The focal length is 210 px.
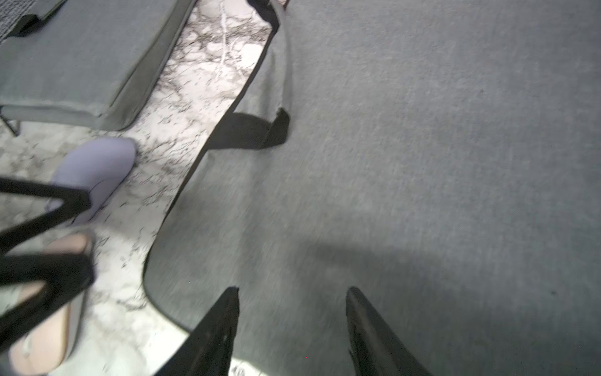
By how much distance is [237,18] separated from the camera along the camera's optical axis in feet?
1.01

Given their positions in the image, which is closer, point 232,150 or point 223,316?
point 223,316

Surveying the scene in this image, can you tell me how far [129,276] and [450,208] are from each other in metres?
0.28

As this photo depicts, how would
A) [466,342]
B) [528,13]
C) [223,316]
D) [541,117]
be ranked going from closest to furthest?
[223,316]
[466,342]
[541,117]
[528,13]

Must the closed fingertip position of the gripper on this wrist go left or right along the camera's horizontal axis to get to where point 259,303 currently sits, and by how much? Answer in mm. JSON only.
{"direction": "left", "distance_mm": 25}

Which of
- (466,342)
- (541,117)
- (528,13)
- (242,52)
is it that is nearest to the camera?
(466,342)

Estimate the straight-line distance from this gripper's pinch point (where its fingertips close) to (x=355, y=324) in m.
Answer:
0.03

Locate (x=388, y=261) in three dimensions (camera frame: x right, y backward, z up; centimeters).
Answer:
(5.9, -13.3, -4.5)

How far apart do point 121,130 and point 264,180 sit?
9.20 inches

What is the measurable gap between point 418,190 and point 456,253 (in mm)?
41

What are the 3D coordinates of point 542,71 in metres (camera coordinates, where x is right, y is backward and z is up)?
(0.175, -0.149, 0.076)

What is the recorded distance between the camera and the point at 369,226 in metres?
0.14

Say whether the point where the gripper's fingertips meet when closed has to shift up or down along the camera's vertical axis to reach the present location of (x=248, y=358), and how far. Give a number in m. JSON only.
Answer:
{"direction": "down", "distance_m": 0.052}

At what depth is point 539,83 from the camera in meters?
0.15

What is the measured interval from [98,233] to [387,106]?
0.31m

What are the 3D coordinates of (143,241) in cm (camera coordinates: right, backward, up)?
(-15.7, -21.7, -5.3)

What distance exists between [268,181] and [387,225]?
0.09 metres

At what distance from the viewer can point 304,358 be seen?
0.13 meters

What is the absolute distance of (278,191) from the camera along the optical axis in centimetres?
16.0

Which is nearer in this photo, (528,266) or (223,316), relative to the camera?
(223,316)

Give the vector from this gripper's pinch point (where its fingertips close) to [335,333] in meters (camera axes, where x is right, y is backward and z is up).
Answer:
(0.024, -0.034, -0.034)

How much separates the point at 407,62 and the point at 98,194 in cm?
32.8

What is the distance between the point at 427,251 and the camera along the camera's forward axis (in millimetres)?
130

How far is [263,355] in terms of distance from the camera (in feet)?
0.43

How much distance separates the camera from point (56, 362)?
179 millimetres

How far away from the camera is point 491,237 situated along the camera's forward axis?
0.12 metres

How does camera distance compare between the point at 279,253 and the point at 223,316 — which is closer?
the point at 223,316
